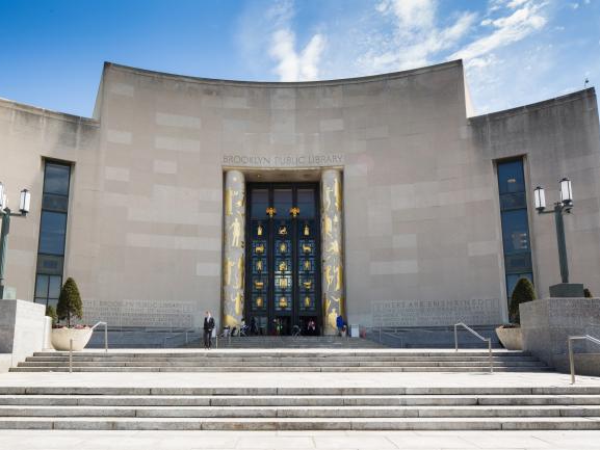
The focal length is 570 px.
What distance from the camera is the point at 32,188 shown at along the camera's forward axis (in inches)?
1039

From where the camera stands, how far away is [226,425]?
28.4 feet

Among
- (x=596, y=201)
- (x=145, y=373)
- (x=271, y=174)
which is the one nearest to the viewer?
(x=145, y=373)

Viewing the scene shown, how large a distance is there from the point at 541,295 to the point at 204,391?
20596 millimetres

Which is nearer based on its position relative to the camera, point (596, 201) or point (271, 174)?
point (596, 201)

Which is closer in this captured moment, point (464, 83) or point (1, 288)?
point (1, 288)

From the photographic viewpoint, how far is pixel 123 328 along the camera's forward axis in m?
26.3

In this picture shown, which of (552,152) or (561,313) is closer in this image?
(561,313)

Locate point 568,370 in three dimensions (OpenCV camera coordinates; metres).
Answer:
(6.46, 3.51, 13.94)

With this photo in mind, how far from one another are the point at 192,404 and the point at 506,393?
5.51m

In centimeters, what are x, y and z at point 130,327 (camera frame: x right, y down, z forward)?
(-792, 481, 2657)

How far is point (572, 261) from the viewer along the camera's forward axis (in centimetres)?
2548

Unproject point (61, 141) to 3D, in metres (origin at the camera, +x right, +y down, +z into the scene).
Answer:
(-11.43, -3.99, 27.23)

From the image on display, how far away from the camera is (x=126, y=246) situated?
2749cm

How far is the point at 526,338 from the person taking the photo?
52.2 ft

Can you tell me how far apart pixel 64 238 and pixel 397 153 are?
1692 centimetres

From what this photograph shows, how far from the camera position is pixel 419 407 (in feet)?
31.0

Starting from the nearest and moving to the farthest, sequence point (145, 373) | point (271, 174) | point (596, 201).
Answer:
1. point (145, 373)
2. point (596, 201)
3. point (271, 174)

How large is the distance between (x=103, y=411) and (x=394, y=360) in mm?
8736

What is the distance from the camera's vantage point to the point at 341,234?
29.9 m

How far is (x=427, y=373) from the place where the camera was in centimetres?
1443

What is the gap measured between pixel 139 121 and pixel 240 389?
21645 millimetres

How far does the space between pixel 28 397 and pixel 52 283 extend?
1795 cm
